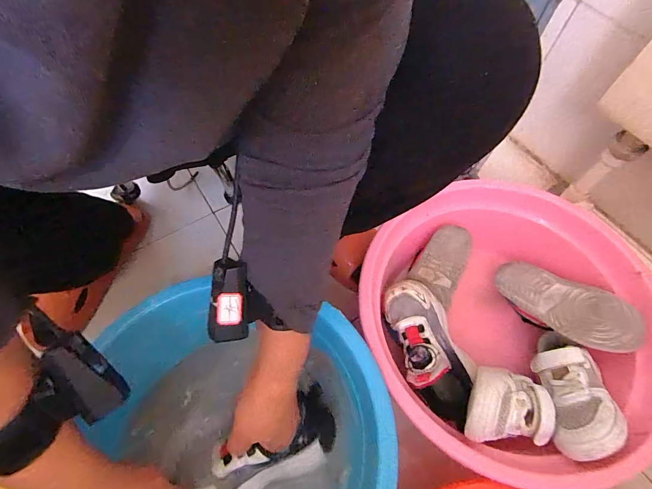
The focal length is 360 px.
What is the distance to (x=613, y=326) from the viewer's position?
44.1cm

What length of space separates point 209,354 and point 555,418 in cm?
41.7

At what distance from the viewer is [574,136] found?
0.562 metres

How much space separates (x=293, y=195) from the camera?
268 mm

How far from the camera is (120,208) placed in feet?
1.943

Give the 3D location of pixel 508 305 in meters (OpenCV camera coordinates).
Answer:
(0.293, 0.096, 0.580)

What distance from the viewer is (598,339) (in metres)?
0.447

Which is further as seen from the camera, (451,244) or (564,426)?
(451,244)

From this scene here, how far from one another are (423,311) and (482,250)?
233 mm

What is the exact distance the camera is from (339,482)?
0.412 meters

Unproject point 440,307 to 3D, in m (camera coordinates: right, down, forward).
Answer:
(0.155, 0.084, 0.491)

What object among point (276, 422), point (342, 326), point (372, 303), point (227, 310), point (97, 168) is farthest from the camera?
point (372, 303)

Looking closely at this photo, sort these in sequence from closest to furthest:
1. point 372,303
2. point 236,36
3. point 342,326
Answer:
point 236,36 < point 342,326 < point 372,303

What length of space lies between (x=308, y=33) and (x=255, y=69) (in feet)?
0.099

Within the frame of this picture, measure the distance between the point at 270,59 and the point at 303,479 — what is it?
457mm

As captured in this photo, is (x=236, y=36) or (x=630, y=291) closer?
(x=236, y=36)

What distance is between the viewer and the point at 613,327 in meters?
0.441

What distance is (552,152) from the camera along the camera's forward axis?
63.2 cm

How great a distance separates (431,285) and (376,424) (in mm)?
220

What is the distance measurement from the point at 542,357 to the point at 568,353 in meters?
0.030

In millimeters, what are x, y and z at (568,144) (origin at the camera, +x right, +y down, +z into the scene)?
(400, -165, 581)

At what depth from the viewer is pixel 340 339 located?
15.91 inches

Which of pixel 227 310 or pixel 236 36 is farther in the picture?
pixel 227 310
